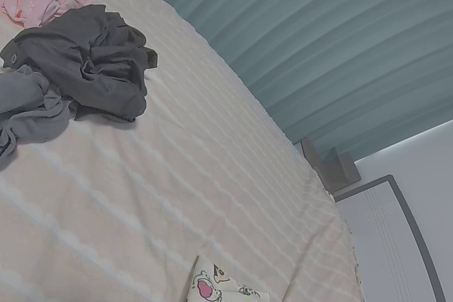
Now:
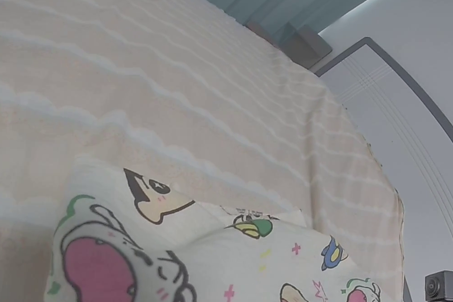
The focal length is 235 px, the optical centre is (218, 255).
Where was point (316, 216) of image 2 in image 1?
[284, 300]
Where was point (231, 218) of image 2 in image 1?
[239, 287]
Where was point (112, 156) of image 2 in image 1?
[208, 254]
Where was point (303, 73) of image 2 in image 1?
[324, 201]
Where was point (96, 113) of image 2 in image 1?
[205, 233]
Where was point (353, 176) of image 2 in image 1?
[328, 285]
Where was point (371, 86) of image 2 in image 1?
[380, 217]
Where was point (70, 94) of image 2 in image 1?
[199, 223]
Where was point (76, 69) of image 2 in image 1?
[201, 209]
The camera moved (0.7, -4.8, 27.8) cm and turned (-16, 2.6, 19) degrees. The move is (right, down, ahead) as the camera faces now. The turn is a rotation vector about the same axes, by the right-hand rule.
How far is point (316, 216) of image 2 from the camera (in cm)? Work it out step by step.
Match in image 1: (284, 300)
Lens distortion: too large to triangulate
Depth ≈ 31.4 cm
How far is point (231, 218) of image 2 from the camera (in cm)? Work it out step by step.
Match in image 1: (239, 287)
Lens distortion: small
Corrected for the turn = (239, 287) rotated by (16, -2.6, -19) degrees = (227, 215)
Disparity in x = 227 − 231 = -4 px, too small to triangulate
Depth ≈ 18.2 cm
